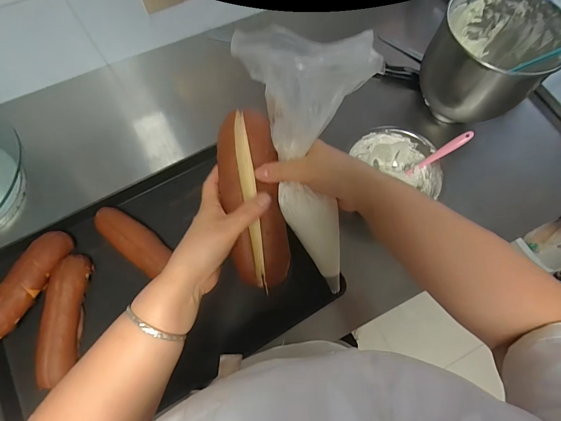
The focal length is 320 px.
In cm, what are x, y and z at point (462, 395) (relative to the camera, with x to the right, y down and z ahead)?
(12.7, 12.9, 22.5)

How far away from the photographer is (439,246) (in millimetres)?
318

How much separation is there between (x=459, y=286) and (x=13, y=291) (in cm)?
67.7

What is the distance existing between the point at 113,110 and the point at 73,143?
132 millimetres

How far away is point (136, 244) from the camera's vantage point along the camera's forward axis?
614mm

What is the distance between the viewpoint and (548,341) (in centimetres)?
26.2

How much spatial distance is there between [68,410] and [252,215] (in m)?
0.232

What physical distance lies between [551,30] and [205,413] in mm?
832

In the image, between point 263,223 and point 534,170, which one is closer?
point 263,223

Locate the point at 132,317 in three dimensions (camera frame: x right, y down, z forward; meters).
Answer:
(-0.139, 0.100, 0.301)

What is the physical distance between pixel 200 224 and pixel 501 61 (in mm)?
768

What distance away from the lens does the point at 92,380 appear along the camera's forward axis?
28.4 centimetres

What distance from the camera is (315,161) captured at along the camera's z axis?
33.4 cm

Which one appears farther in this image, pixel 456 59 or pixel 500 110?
pixel 500 110

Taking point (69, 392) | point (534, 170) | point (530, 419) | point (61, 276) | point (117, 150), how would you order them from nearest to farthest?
point (530, 419), point (69, 392), point (61, 276), point (534, 170), point (117, 150)

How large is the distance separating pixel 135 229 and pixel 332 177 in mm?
455

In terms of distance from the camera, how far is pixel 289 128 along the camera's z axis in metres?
0.311

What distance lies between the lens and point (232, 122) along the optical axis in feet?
1.198

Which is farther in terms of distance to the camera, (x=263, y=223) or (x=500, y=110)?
(x=500, y=110)

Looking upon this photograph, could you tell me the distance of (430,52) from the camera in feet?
2.130

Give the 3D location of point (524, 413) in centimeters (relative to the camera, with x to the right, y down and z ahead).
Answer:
(15.6, 13.0, 20.6)

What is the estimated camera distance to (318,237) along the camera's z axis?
14.36 inches

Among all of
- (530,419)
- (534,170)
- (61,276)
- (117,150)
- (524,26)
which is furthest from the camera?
(117,150)
